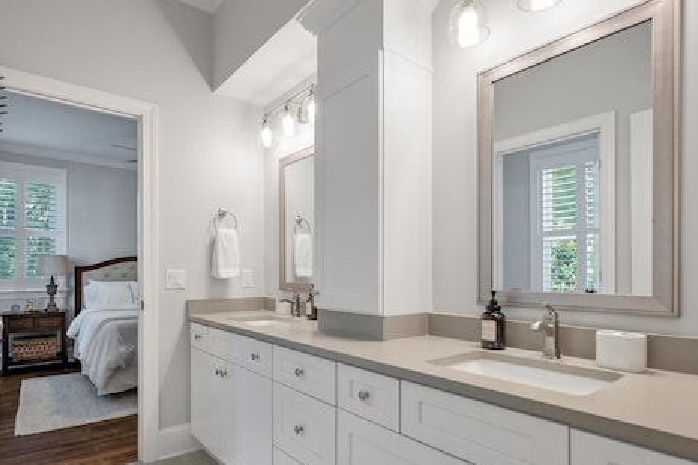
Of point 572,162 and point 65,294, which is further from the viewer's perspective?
point 65,294

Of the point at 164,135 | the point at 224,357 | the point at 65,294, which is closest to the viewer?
the point at 224,357

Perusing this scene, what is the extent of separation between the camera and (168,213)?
104 inches

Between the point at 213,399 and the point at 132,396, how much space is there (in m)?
1.93

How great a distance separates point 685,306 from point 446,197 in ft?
2.97

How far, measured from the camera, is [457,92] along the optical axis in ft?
6.09

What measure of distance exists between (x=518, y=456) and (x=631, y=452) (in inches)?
9.3

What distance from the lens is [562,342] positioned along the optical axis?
1.42m

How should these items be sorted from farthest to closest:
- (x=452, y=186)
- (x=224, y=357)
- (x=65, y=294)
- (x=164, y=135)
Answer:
(x=65, y=294) → (x=164, y=135) → (x=224, y=357) → (x=452, y=186)

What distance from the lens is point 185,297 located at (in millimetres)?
2689

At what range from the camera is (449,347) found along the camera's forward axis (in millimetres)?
1575

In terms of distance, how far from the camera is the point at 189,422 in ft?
8.59

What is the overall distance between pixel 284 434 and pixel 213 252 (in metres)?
1.45

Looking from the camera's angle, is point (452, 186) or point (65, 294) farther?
point (65, 294)

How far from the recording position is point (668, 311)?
124 cm

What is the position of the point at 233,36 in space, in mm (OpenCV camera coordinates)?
(-726, -1208, 2695)

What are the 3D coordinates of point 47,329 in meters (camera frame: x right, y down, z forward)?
(-3.55, 1.14, 4.71)

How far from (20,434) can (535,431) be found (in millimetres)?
3456

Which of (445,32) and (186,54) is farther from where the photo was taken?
(186,54)

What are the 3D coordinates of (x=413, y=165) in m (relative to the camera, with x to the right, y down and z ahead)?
(0.27, -0.28, 1.86)

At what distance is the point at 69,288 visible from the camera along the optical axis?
17.4 ft

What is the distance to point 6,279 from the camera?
5008 millimetres

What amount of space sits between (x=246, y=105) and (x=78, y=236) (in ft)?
12.7
